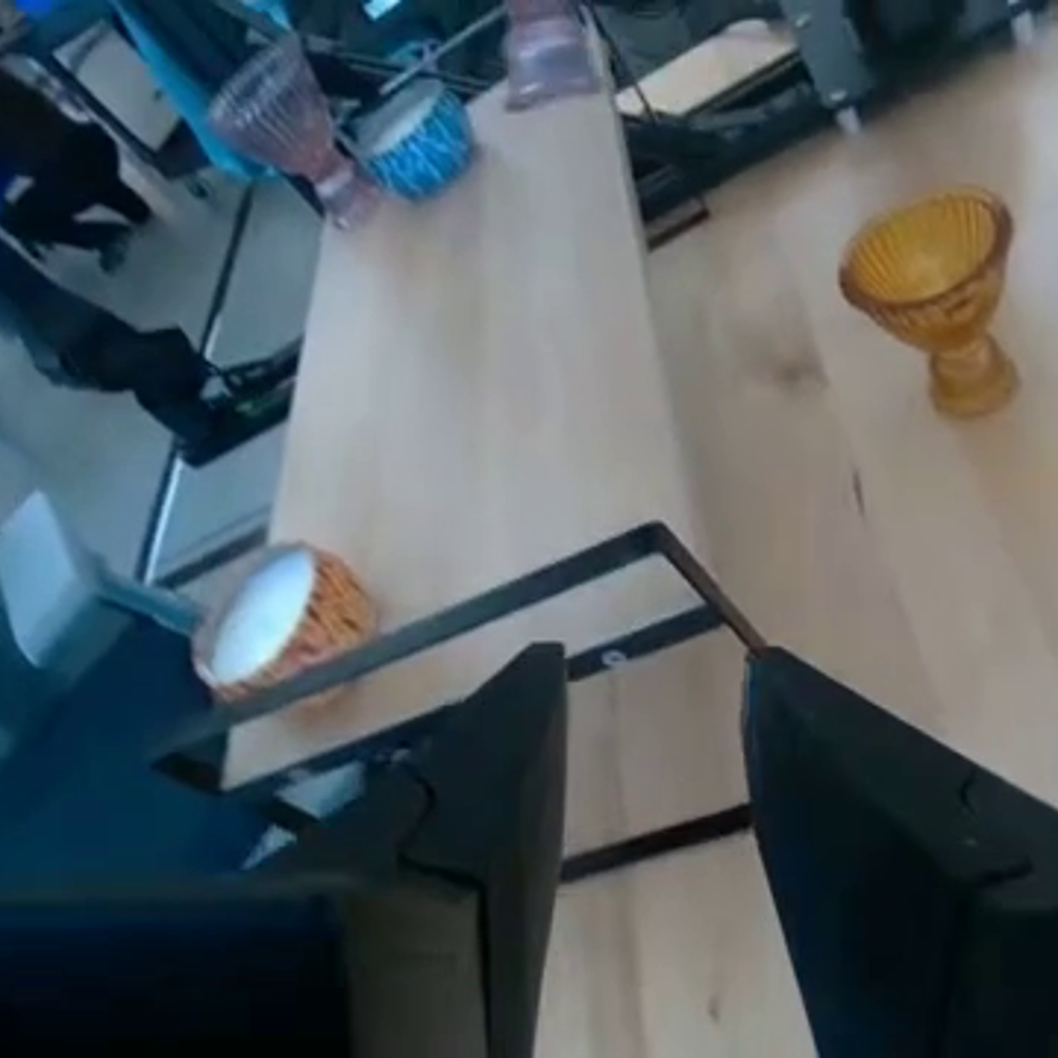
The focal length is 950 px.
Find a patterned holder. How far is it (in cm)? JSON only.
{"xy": [295, 618], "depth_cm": 32.1}
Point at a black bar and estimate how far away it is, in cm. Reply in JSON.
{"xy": [718, 824], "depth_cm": 39.8}
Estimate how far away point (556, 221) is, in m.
0.440
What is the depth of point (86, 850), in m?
1.134
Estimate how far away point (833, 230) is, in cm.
56.0
